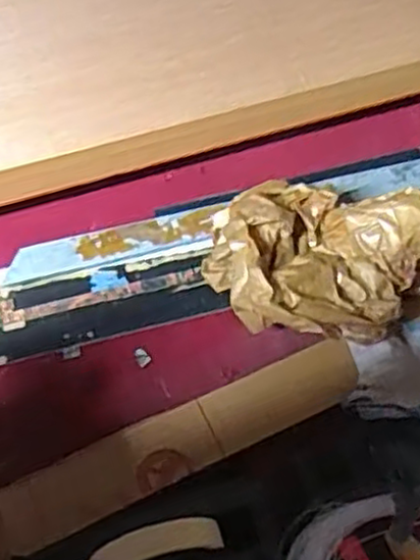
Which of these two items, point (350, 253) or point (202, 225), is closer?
point (350, 253)

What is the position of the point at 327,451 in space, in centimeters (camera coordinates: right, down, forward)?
(9.8, 14.3, 61.5)

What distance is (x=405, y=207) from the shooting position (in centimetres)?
64.7

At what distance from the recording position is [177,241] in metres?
0.752

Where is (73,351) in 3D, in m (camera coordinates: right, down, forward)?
(-0.128, 0.067, 0.705)

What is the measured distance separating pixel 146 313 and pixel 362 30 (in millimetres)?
457

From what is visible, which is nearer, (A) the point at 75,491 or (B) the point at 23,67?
(A) the point at 75,491

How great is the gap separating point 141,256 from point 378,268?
24.2cm

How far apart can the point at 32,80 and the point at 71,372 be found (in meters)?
0.387

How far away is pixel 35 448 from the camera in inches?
26.18

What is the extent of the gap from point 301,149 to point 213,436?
1.193 feet

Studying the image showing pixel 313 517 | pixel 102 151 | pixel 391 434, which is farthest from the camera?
pixel 102 151

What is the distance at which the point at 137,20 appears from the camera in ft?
3.024

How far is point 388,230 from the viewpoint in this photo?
25.59 inches

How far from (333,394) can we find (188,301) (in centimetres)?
17.4

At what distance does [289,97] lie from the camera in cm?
84.8

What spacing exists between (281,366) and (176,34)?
0.455 metres

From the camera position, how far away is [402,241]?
0.641m

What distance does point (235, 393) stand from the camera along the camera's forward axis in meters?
0.661

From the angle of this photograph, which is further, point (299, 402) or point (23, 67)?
point (23, 67)

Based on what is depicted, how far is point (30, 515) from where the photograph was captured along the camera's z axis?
1.971 feet

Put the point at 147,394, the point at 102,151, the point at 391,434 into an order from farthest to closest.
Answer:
the point at 102,151
the point at 147,394
the point at 391,434

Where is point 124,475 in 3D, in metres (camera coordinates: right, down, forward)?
(-0.071, 0.163, 0.622)
